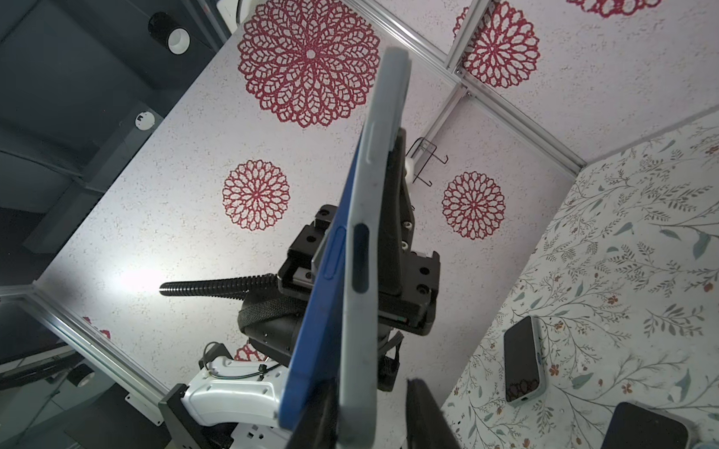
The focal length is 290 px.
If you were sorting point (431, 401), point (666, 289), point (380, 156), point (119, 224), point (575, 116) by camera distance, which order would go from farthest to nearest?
point (119, 224) → point (575, 116) → point (666, 289) → point (380, 156) → point (431, 401)

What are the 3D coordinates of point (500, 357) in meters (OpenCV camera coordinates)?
(0.276, 0.244, 0.550)

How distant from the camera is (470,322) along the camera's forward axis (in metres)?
0.72

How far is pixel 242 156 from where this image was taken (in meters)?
0.76

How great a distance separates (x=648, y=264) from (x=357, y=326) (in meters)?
0.49

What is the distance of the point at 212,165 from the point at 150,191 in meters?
0.16

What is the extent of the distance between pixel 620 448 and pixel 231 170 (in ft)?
2.72

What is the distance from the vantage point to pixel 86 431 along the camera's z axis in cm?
72.0

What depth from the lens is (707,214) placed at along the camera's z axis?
34.6cm

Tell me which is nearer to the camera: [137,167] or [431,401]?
[431,401]

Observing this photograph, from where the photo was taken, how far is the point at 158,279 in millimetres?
720

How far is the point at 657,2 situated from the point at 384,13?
1.868 feet

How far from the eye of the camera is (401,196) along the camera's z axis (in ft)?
0.60

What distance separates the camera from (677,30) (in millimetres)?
428

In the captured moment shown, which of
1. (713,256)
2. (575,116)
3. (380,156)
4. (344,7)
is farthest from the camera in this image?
(344,7)

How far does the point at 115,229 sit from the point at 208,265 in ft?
0.79

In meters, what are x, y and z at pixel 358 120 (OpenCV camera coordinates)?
(0.000, -0.257, 0.773)

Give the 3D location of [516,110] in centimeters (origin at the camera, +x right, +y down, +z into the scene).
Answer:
(41.6, -28.3, 75.4)

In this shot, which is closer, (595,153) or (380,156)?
(380,156)

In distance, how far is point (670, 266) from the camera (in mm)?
350

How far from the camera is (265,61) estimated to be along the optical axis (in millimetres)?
789

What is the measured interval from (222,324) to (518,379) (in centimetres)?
63.7

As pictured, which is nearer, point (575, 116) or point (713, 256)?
point (713, 256)
